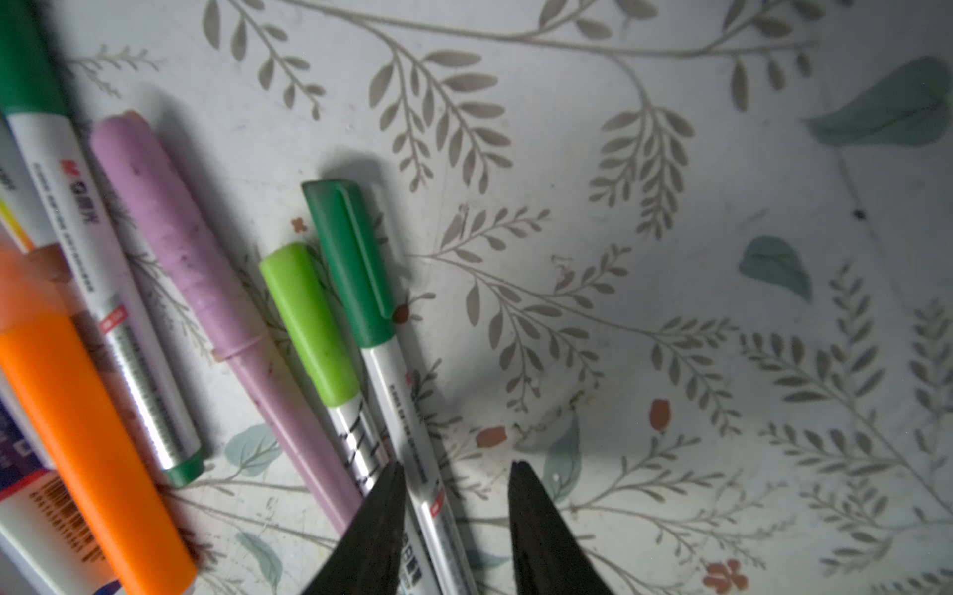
Input: tool tip to the dark green cap at 350,258, distance please
Report lengths in cm.
Output: 6.4 centimetres.
Input: Lateral offset, tool tip to the light green cap at 309,319? Report lengths in cm.
Output: Left by 3.8 centimetres.
Input: Ignoring left-right and up-down, how far ahead of the fingers along the approach axis is the light green cap at 309,319? Report lengths in cm.
Output: 1.4 centimetres.
Input: need the TCP aimed at the light green cap at 309,319, camera frame up or down?
Output: Up.
